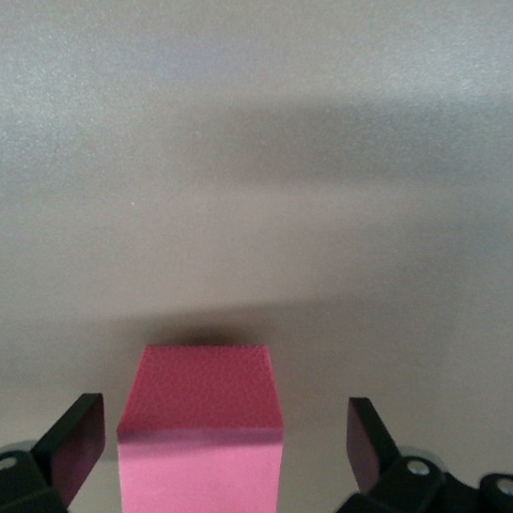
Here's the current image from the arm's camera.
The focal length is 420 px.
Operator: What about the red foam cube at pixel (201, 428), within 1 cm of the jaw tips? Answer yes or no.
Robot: No.
